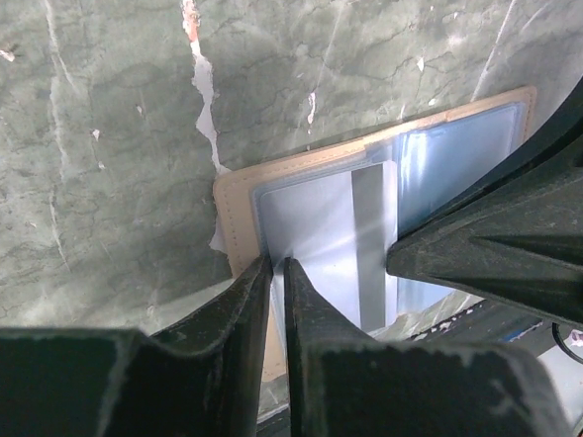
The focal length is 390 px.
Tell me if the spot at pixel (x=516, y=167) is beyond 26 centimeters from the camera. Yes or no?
No
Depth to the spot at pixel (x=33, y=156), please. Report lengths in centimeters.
From where the picture was taken, the spot at pixel (x=33, y=156) is about 10.1 centimeters away.
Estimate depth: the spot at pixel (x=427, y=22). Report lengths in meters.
The range from the camera to the spot at pixel (x=427, y=22) is 0.138 meters.
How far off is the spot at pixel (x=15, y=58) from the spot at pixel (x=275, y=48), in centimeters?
The spot at pixel (x=275, y=48) and the spot at pixel (x=15, y=58) sit about 6.8 centimeters from each other.
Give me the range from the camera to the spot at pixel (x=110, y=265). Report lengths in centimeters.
The range from the camera to the spot at pixel (x=110, y=265) is 12.5 centimeters.
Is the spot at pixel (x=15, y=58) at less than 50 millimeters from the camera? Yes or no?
No
